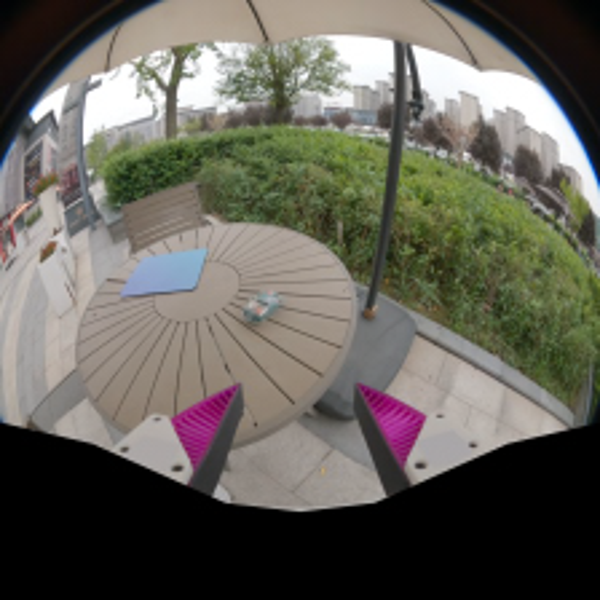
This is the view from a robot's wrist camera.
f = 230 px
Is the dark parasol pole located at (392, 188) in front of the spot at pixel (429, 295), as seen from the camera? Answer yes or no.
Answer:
yes
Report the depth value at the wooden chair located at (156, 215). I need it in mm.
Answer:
The wooden chair located at (156, 215) sits about 1096 millimetres away.
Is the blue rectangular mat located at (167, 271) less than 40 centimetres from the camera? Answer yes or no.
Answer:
no
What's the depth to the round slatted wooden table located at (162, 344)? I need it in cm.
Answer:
Approximately 44 centimetres.
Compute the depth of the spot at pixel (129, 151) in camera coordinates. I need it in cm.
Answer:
The depth is 218 centimetres.
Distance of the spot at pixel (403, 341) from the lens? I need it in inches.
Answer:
Close to 51 inches.
